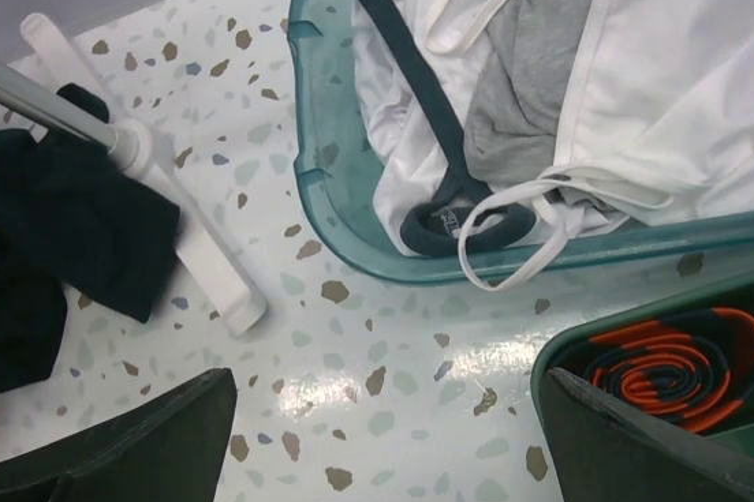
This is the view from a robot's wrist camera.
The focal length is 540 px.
[request] Is the pointing axis of your fingers within 1.5in of the teal bin at pixel x=338, y=167? Write 1 for yes and 0 for no.
[reply] 0
[request] How long is a straight line from the fingertips to the fabric at pixel x=689, y=367? [inches] A rough figure will do.
[reply] 8
[request] how far forward along the approach axis is the teal bin at pixel x=338, y=167 relative to the finger tips
[inches] A rough figure will do.
[reply] 8
